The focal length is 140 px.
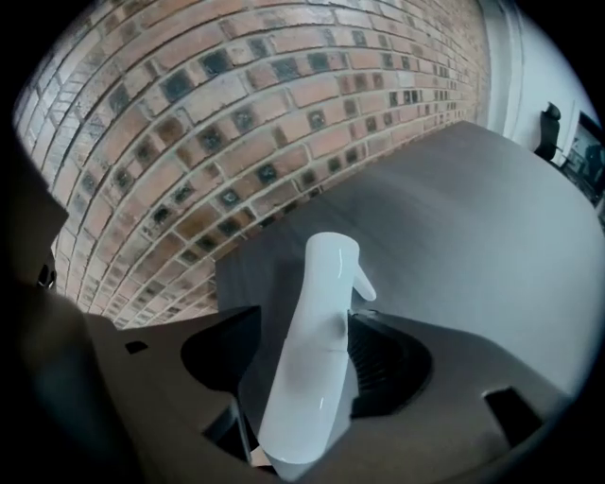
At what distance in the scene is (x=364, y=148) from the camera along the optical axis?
348 millimetres

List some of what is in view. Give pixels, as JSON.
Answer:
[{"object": "bottle", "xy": [317, 360]}]

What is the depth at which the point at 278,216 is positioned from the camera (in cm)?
37.3

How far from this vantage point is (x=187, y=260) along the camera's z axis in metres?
0.324

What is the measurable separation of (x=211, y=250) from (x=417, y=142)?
81.6 centimetres

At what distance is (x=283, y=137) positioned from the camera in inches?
10.08

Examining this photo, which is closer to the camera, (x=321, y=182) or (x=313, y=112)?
(x=313, y=112)

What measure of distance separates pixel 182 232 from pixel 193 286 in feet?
0.720

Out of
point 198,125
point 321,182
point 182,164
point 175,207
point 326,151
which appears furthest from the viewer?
point 321,182

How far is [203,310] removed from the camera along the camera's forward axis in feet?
1.565

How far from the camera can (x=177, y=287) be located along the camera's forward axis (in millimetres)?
357

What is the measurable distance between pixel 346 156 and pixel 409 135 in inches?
12.26

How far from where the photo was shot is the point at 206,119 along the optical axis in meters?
0.176

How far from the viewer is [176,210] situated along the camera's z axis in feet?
0.798

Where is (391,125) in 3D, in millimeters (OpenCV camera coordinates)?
(273, -345, 326)

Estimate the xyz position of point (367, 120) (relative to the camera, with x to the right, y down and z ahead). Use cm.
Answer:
(17.0, -30.9, 29.4)

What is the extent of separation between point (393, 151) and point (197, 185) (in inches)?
22.79

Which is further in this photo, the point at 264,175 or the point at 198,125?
the point at 264,175
